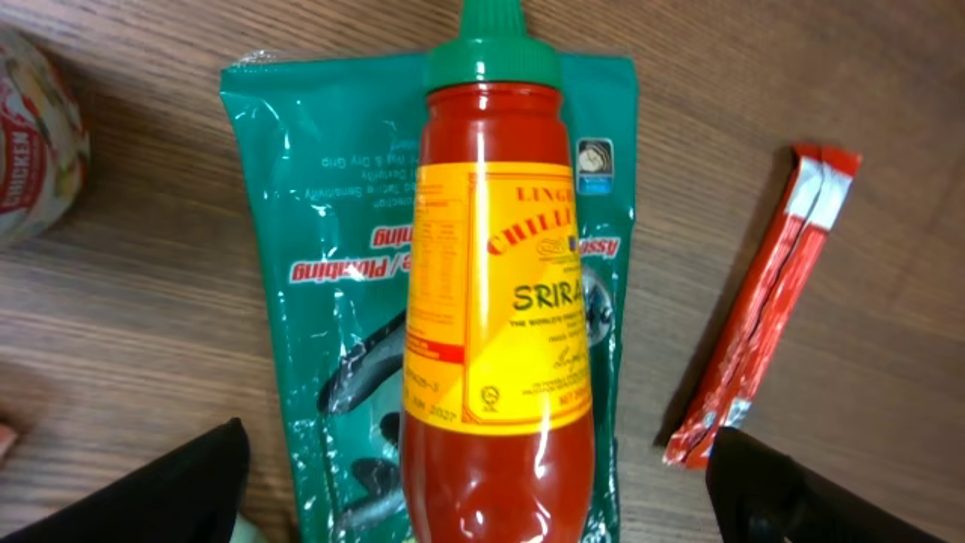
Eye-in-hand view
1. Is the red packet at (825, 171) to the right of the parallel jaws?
yes
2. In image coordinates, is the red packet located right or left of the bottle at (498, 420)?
right
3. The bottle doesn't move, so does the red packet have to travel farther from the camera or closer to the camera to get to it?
closer
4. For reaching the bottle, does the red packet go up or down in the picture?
down
